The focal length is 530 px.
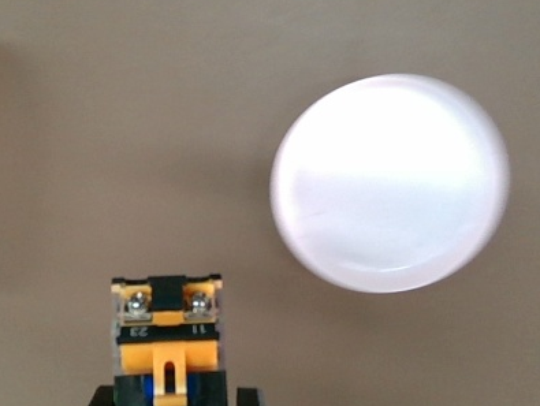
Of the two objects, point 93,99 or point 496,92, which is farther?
point 93,99

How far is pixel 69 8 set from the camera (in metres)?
0.47

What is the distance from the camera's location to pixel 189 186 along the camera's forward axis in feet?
1.61

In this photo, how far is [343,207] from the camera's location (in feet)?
1.55

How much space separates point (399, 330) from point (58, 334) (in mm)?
347

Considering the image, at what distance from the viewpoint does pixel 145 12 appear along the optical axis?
0.46 meters

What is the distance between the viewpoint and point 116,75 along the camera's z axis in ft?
1.56

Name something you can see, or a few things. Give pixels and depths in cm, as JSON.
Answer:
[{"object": "pink plate", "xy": [390, 182], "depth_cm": 46.4}, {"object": "switch", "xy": [167, 349], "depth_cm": 13.0}]

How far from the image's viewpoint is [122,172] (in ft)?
1.62

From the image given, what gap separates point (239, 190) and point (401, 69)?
0.560 feet

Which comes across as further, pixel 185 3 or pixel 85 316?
pixel 85 316

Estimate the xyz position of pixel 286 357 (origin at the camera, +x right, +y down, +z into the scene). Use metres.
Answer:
(0.015, 0.152, 0.516)

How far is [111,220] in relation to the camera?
0.51 metres

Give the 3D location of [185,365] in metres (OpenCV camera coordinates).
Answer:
(-0.022, 0.041, 0.131)

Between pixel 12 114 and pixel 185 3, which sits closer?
pixel 185 3

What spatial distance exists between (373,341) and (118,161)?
11.59 inches

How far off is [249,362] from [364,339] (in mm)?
114

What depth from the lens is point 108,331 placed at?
0.53 metres
